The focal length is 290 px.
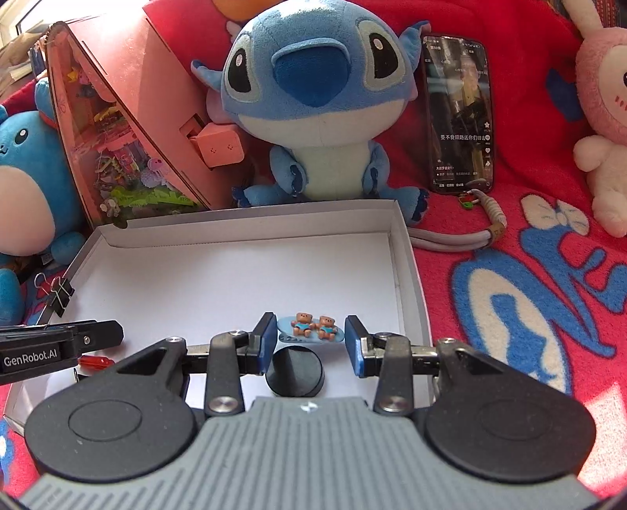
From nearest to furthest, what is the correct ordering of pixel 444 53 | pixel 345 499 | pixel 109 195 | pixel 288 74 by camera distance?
1. pixel 345 499
2. pixel 288 74
3. pixel 444 53
4. pixel 109 195

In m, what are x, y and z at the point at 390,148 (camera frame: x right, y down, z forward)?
(0.079, -0.099, 0.270)

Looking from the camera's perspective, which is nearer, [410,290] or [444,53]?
[410,290]

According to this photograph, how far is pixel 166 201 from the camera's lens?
241mm

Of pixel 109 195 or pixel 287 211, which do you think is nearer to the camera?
pixel 287 211

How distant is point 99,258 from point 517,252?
0.392 m

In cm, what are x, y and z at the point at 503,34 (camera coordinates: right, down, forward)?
(19.3, -21.4, 18.1)

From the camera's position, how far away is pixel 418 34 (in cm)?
19.9

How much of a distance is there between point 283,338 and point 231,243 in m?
0.117

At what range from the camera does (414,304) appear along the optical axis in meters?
0.158

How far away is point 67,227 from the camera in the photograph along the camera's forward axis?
253 mm

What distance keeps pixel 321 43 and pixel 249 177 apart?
0.142 meters

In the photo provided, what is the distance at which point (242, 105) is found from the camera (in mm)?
181

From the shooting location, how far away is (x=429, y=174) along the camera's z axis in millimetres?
265

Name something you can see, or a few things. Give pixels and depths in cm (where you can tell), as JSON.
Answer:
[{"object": "phone", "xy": [458, 114], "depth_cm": 23.4}, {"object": "pink rabbit", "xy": [604, 118]}, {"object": "black round puck", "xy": [296, 372], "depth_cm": 15.2}, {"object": "box", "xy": [405, 250], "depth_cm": 17.9}, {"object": "grey strap", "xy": [470, 235], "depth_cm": 19.9}]

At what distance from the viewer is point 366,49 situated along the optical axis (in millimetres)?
146

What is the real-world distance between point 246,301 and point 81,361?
14.4 centimetres

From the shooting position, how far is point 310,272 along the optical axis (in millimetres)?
211
